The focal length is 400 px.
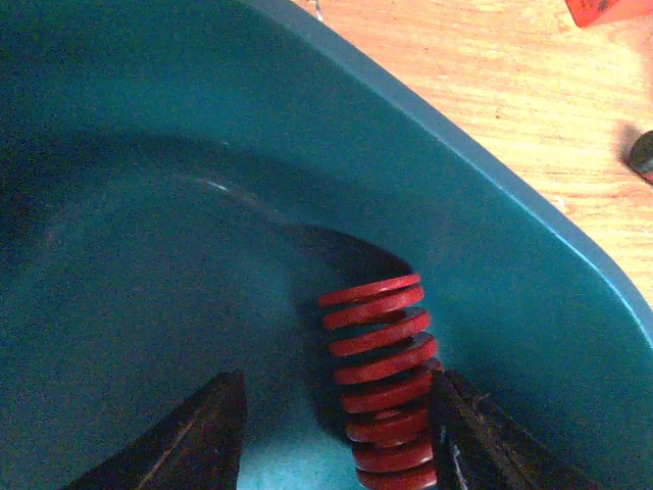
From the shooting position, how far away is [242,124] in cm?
9.0

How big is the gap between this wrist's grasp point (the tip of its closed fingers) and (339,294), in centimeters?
2.3

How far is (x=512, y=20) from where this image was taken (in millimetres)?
177

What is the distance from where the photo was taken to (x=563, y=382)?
0.094 m

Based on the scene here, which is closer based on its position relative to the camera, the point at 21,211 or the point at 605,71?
the point at 21,211

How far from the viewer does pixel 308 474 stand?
0.371ft

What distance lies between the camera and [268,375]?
11.5cm

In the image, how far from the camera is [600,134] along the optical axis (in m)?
0.180

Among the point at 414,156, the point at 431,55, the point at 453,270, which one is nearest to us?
the point at 414,156

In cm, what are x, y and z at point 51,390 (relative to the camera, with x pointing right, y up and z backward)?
(-7.1, -3.5, -9.9)

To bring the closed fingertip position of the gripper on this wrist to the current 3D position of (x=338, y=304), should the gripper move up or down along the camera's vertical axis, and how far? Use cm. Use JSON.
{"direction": "up", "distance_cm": 1.7}

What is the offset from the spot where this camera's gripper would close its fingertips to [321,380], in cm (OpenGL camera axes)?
(-0.4, -0.5, -2.3)

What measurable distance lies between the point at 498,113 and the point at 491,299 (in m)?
0.098

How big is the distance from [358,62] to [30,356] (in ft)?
0.344

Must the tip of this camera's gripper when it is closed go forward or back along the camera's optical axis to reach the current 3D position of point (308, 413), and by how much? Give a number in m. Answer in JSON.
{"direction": "forward", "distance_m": 0.021}

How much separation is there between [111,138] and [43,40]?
30mm

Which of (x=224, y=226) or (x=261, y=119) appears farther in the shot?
(x=224, y=226)

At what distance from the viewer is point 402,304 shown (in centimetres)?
10.2

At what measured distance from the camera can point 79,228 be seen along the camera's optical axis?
4.21 inches

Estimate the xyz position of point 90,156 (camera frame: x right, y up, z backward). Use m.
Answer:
(-0.062, 0.024, -0.100)

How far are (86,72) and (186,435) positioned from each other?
0.071 meters

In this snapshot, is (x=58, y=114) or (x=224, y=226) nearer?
(x=58, y=114)

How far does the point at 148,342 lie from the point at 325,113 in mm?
77

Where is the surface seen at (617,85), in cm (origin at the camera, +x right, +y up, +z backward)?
(13.7, 7.9, -18.9)

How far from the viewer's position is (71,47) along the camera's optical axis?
7.2cm

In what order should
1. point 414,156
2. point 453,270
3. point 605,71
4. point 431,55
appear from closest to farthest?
point 414,156, point 453,270, point 431,55, point 605,71

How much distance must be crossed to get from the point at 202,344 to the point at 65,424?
0.037 metres
